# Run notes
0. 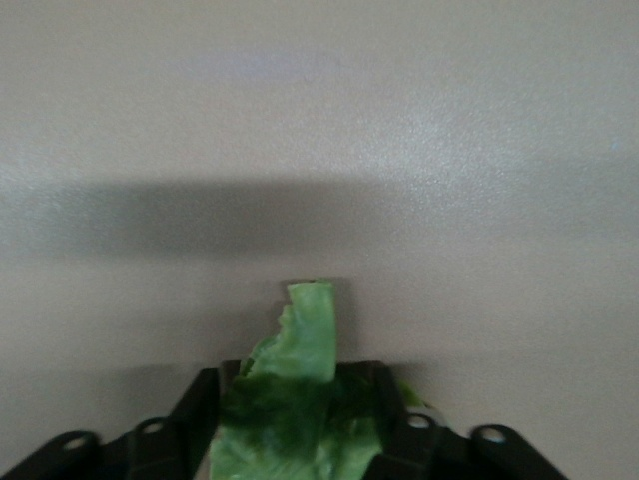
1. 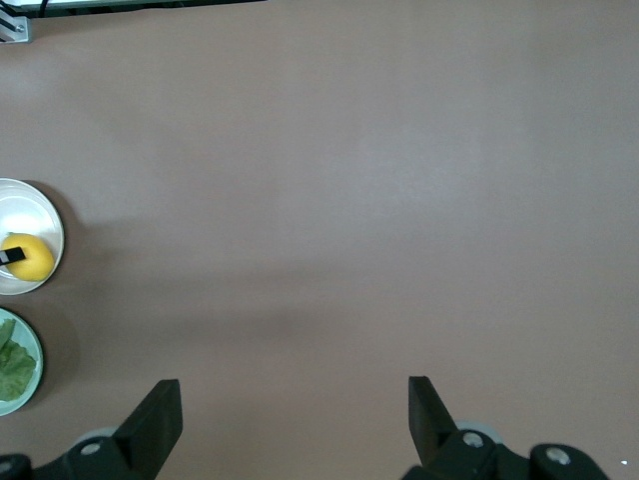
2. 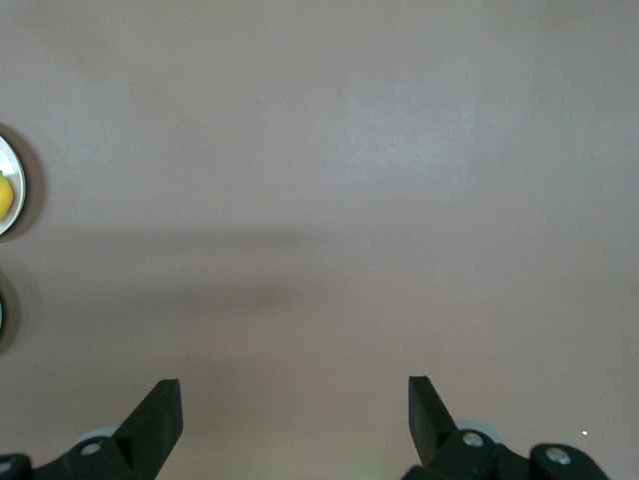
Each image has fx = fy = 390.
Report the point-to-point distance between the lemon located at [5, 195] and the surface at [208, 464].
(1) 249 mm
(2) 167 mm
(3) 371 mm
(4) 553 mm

4

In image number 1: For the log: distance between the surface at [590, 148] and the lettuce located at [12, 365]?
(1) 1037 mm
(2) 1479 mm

1

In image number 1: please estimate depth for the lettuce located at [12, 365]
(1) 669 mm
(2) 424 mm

1

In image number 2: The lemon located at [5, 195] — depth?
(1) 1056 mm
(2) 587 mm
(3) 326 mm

2

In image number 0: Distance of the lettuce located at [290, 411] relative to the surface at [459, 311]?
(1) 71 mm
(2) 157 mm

1

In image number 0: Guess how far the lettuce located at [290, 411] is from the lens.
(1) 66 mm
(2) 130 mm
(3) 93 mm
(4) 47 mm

2

